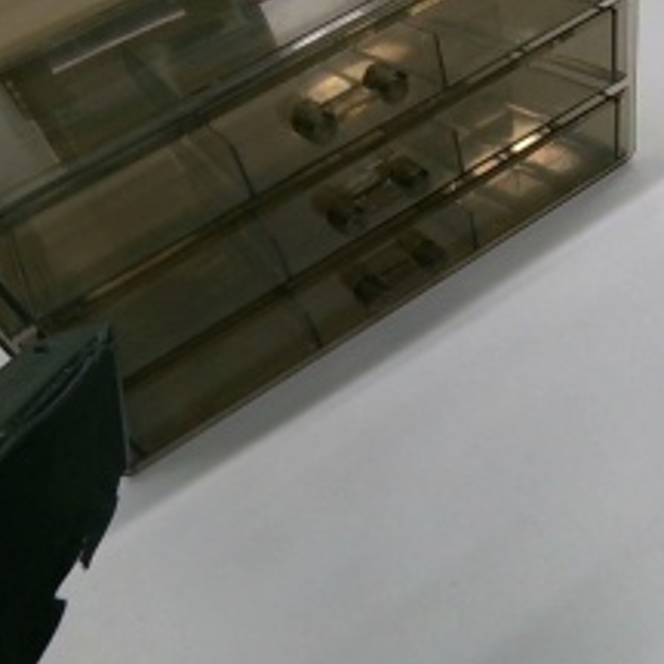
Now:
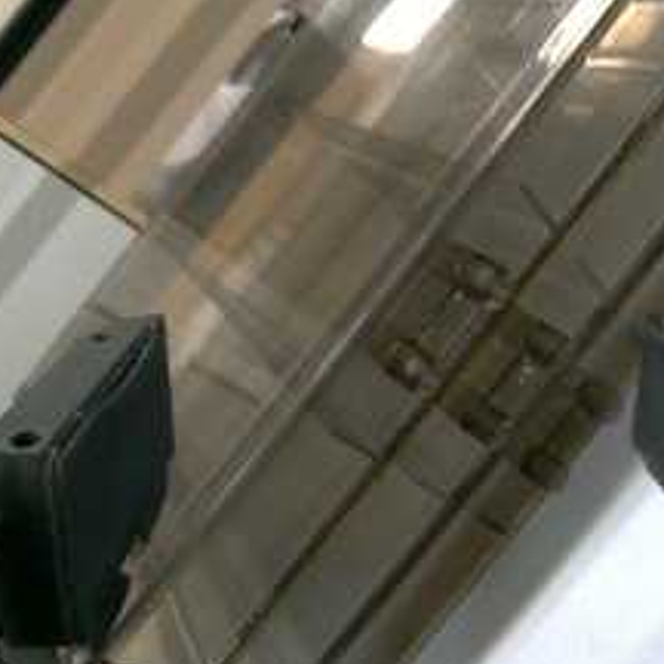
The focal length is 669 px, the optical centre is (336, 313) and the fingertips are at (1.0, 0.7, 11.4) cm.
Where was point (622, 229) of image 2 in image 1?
[489, 126]
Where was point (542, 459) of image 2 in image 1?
[373, 285]
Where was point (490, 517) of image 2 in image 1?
[315, 328]
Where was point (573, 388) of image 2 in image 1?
[409, 246]
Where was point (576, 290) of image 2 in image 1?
[445, 155]
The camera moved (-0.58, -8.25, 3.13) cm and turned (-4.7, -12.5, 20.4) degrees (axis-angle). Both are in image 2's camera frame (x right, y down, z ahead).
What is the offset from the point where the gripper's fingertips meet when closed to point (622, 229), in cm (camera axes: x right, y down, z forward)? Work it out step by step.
Match in image 1: (489, 126)
Lens distortion: small
With the camera's turn undone = (489, 126) rotated by (4.7, 12.5, -20.4) degrees = (562, -22)
Parallax in y = -22 - 229 = -251 px
Pixels from centre = -22 - 313 = -335 px
Depth = (focal length · move down - pixels from centre · move ahead) / parallax = (669 · (-8.25) - (-335) · 3.13) / (-251) = (-5519.25 - (-1048.55)) / (-251) = -4470.7 / (-251) = 17.8 cm
Right of the camera = (x - centre x) · depth / focal length = (622 - 336) · 17.8 / 669 = 7.6 cm
Down from the camera = (y - centre y) · depth / focal length = (229 - 313) · 17.8 / 669 = -2.2 cm
From the fingertips = (right, down, depth) - fingertips = (7.6, -2.2, 17.8) - (1.0, 0.7, 11.4) = (6.6, -2.9, 6.4) cm
Between the fingers? no
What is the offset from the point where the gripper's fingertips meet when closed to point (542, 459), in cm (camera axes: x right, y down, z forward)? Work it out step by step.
Match in image 1: (373, 285)
Lens distortion: small
With the camera's turn undone = (373, 285) rotated by (4.7, 12.5, -20.4) degrees = (499, 191)
Parallax in y = 191 - 459 = -268 px
Pixels from centre = 191 - 313 = -122 px
Depth = (focal length · move down - pixels from centre · move ahead) / parallax = (669 · (-8.25) - (-122) · 3.13) / (-268) = (-5519.25 - (-381.86)) / (-268) = -5137.39 / (-268) = 19.2 cm
Right of the camera = (x - centre x) · depth / focal length = (542 - 336) · 19.2 / 669 = 5.9 cm
Down from the camera = (y - centre y) · depth / focal length = (459 - 313) · 19.2 / 669 = 4.2 cm
From the fingertips = (right, down, depth) - fingertips = (5.9, 4.2, 19.2) - (1.0, 0.7, 11.4) = (4.9, 3.5, 7.8) cm
Between the fingers? no
